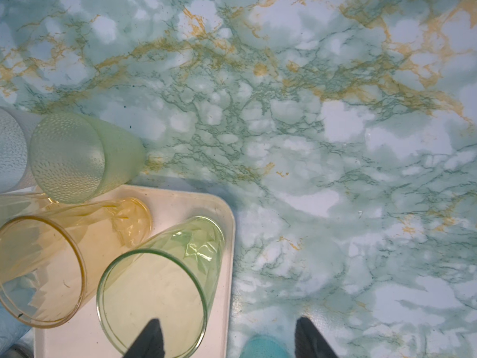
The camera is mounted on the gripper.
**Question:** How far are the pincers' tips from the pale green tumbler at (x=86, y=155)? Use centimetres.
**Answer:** 19.4 centimeters

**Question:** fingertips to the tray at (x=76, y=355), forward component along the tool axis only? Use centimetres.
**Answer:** 16.8 centimeters

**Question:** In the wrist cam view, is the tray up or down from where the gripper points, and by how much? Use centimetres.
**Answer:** down by 28.0 centimeters

